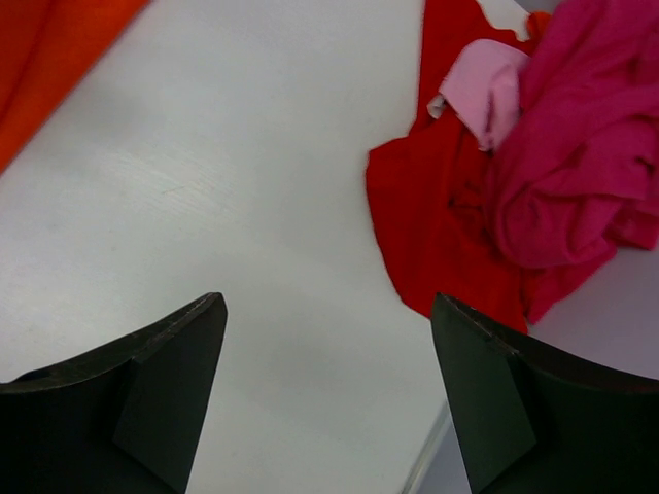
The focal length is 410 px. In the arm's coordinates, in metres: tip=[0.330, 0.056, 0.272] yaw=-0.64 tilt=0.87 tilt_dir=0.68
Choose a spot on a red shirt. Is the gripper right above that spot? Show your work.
Red shirt: at (432, 226)
Going straight down, the gripper lands at: (255, 260)
Gap right in the picture ≈ 0.173 m
Gap up in the picture ≈ 0.032 m
Picture right, in the arm's axes = (cos(yaw), sin(yaw)) = (cos(-0.64), sin(-0.64)) = (0.802, -0.597)
Picture up, in the arm's axes = (-sin(yaw), cos(yaw)) = (0.597, 0.802)
Move = gap right × picture right + gap up × picture up = 0.173 × (0.802, -0.597) + 0.032 × (0.597, 0.802) = (0.158, -0.078) m
New position = tip + move = (0.330, 0.056) + (0.158, -0.078) = (0.488, -0.022) m
Length of the move = √(0.158² + (-0.078)²) = 0.176 m
Lined up (within 0.02 m)? 0.176 ≥ 0.02, so no
